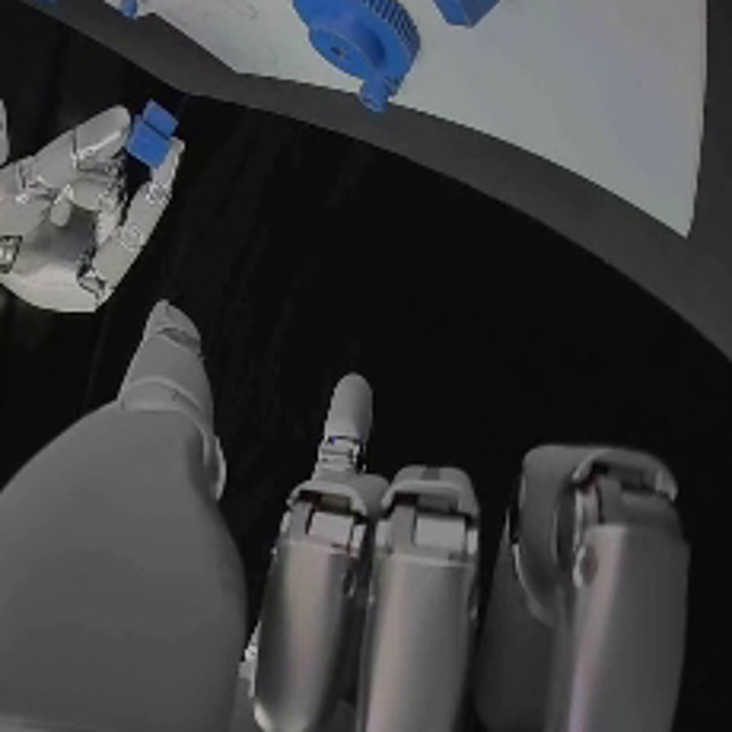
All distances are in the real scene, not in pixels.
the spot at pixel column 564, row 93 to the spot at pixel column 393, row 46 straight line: 2.9 inches.
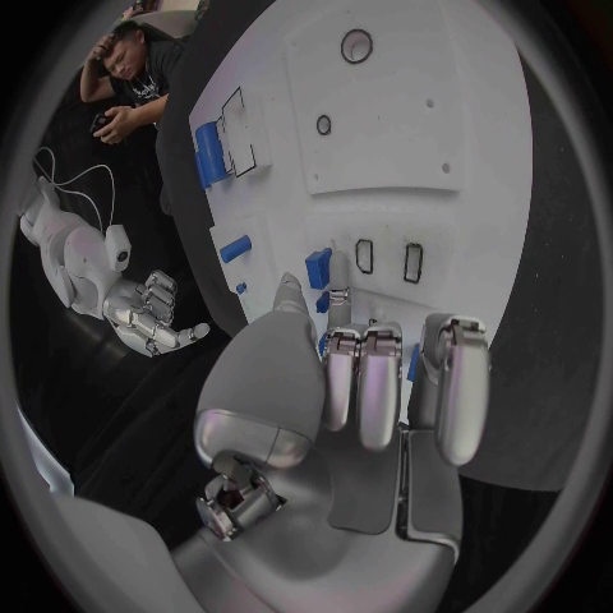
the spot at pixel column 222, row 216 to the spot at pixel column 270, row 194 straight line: 4.9 inches.
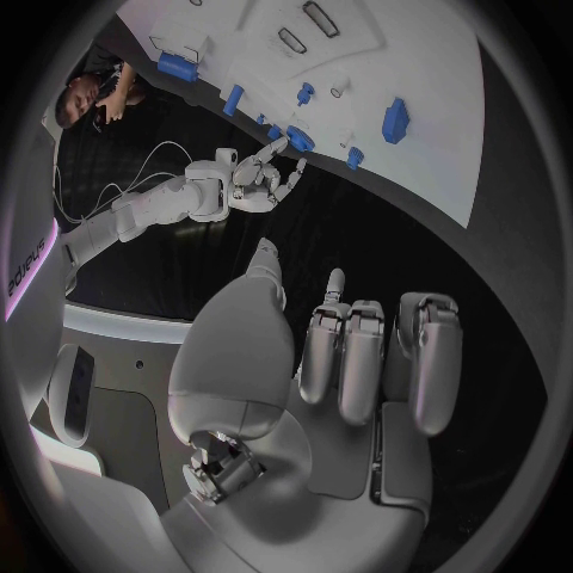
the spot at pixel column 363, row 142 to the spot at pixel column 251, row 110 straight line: 8.2 inches.
